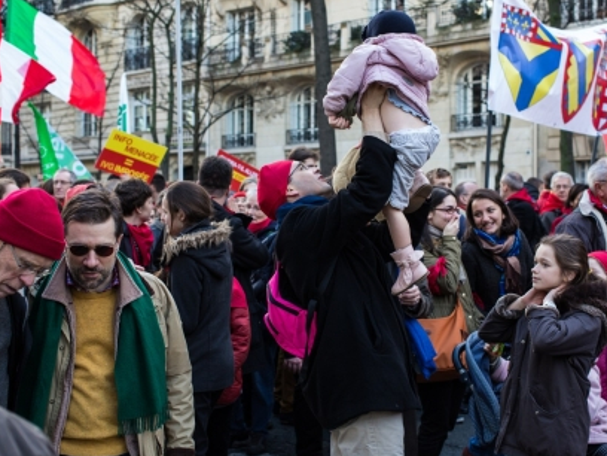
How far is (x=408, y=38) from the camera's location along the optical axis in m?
3.56

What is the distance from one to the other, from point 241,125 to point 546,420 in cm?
3501

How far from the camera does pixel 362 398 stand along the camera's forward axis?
134 inches

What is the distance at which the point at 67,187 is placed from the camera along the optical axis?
9.19m

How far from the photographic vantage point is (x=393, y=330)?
358 cm

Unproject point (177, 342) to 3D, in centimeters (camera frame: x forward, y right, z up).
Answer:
(382, -49, -44)

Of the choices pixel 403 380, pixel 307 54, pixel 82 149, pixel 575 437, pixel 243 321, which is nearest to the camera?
pixel 403 380

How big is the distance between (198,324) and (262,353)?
1.79 metres

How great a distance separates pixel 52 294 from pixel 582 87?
7893 mm

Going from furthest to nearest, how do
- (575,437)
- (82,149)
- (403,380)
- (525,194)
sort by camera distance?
(82,149) → (525,194) → (575,437) → (403,380)

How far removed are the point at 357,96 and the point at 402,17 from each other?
1.14 ft

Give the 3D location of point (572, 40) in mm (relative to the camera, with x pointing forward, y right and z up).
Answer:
(10309, 2891, 2011)

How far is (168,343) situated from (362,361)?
81 cm

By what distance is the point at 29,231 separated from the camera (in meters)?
3.18

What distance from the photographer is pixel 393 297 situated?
12.0 ft

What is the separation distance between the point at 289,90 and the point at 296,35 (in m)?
2.32

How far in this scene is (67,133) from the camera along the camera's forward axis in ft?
140

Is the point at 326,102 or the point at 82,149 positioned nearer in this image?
the point at 326,102

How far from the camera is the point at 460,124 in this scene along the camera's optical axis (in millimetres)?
31700

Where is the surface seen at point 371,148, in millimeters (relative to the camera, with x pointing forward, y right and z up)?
(3375, 236, 277)

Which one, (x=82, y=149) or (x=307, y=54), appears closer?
(x=307, y=54)

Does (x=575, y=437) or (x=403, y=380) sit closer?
(x=403, y=380)

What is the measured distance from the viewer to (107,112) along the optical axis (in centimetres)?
4067
